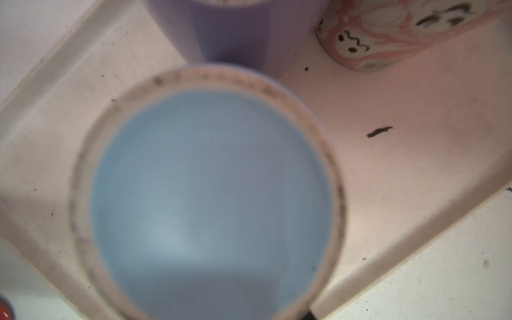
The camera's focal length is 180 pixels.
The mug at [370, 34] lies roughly 5 inches from the fingertips.
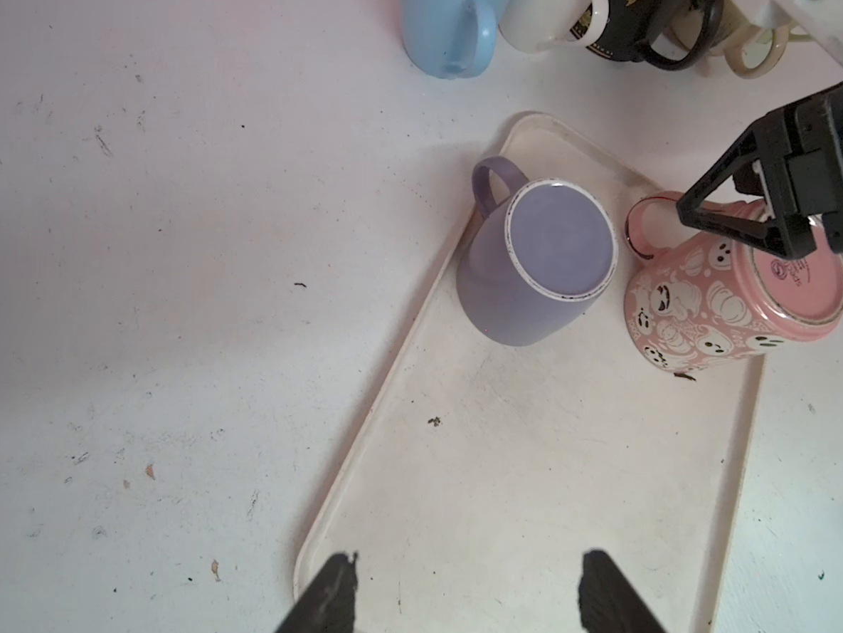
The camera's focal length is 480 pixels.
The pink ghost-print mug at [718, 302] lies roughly 10 inches from the fingertips.
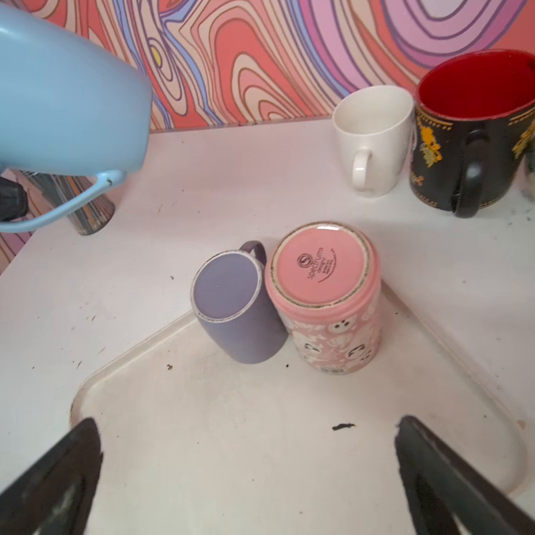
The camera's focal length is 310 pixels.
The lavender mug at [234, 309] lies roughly 7 inches from the fingertips.
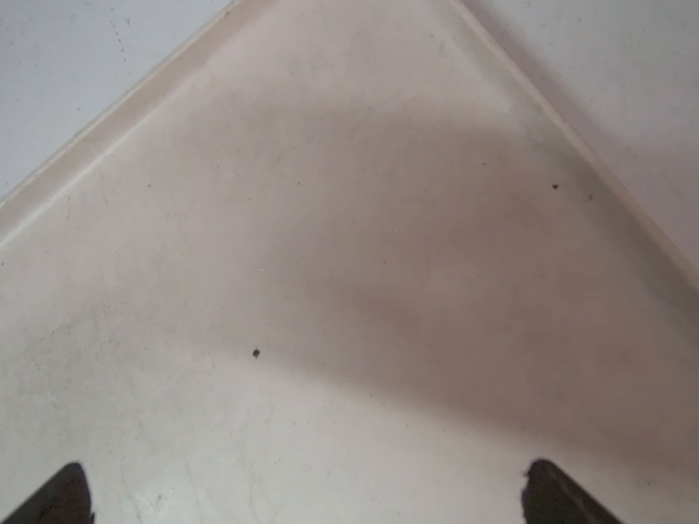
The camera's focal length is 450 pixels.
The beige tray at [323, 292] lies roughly 3 inches from the fingertips.
